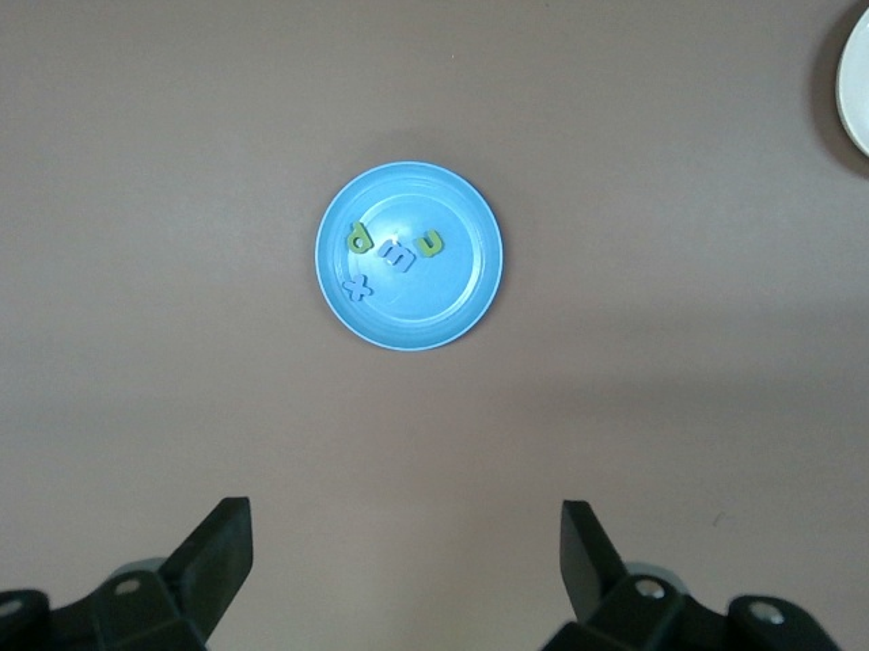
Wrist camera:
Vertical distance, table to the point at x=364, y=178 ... 20 mm
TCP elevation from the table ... 433 mm
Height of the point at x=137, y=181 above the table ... 0 mm
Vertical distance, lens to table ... 588 mm
